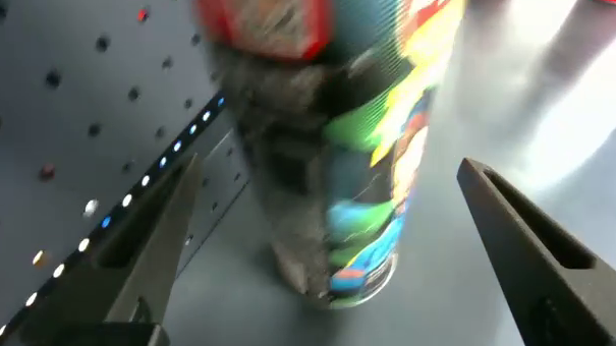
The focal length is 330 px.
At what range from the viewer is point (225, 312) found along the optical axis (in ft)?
0.57

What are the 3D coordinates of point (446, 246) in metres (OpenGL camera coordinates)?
(0.079, -0.042, -0.189)

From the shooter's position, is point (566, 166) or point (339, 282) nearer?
point (339, 282)

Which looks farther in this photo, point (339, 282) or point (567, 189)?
point (567, 189)

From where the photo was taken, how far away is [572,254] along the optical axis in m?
0.08

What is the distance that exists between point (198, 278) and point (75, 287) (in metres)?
0.12

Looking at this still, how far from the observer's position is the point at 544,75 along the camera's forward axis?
28.2cm

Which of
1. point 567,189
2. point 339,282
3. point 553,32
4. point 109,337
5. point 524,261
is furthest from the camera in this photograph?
point 553,32

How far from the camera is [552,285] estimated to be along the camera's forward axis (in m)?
0.08

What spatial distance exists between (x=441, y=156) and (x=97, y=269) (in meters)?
0.21

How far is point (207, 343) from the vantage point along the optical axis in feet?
0.54

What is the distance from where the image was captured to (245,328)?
168 mm

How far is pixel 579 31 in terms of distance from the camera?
0.32 metres

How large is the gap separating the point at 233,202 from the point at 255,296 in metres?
0.07

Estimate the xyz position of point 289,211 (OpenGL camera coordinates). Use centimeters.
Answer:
(-0.6, -1.3, -10.9)

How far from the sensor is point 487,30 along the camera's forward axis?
13.28 inches

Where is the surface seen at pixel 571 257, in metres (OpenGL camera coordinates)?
(0.065, -0.021, -0.081)

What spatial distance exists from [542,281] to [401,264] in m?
0.11

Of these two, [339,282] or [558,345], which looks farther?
[339,282]

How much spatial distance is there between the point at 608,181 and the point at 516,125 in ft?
0.21

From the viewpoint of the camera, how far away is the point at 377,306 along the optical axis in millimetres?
172

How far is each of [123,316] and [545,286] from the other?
96mm

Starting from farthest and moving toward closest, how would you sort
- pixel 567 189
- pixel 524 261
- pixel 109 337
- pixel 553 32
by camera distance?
pixel 553 32 > pixel 567 189 > pixel 524 261 > pixel 109 337
